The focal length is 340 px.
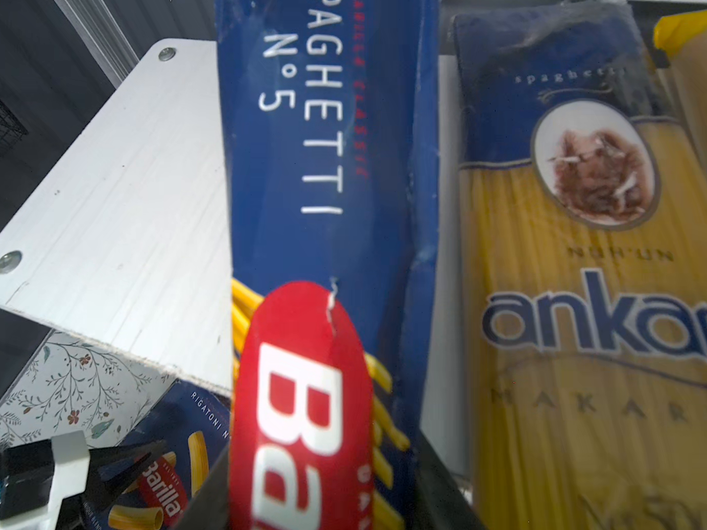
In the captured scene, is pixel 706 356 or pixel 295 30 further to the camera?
pixel 706 356

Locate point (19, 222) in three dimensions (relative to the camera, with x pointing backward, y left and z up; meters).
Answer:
(-0.176, 0.184, 0.022)

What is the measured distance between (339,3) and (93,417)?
0.597 meters

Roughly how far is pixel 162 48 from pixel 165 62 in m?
0.017

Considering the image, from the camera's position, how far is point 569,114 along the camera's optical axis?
5.42 inches

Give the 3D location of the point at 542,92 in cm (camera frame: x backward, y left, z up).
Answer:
(-14.5, -7.8, 6.8)

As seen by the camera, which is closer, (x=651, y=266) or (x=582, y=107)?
(x=651, y=266)

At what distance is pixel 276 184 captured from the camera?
0.066 metres

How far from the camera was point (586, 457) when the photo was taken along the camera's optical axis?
0.093 metres

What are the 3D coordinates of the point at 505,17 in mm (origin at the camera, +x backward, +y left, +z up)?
(-170, -75, 116)

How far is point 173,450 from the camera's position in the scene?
1.260ft

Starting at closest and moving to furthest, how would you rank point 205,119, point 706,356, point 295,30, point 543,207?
1. point 295,30
2. point 706,356
3. point 543,207
4. point 205,119

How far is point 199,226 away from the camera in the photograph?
164mm

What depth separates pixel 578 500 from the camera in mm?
90

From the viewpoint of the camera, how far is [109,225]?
0.556 ft

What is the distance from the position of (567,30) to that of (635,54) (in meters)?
0.029

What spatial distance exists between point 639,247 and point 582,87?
0.228 feet

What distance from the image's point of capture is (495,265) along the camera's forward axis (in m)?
0.120

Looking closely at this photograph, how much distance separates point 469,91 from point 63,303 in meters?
0.208

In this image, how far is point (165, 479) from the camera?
370mm

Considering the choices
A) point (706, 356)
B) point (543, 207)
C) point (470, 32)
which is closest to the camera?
point (706, 356)

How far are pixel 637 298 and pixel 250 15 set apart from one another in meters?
0.127

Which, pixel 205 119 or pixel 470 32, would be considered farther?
pixel 205 119
